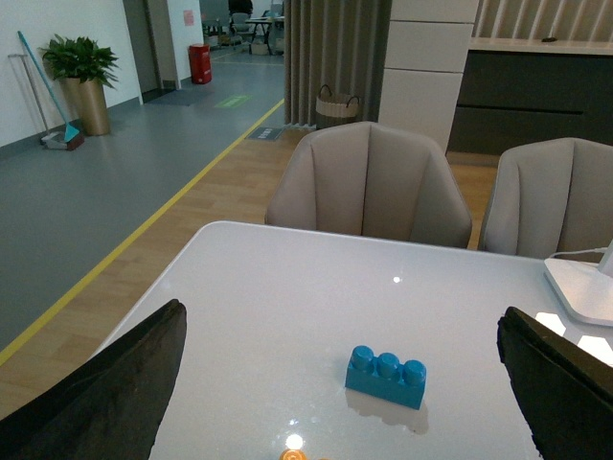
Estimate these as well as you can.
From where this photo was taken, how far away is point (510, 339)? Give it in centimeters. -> 9.3 centimeters.
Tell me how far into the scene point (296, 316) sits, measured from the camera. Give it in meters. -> 0.610 meters.
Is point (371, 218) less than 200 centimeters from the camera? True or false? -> True.
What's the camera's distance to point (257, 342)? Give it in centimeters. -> 55.9 centimeters.
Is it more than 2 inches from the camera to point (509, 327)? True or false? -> True.
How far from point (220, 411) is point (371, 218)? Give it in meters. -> 0.555 meters.
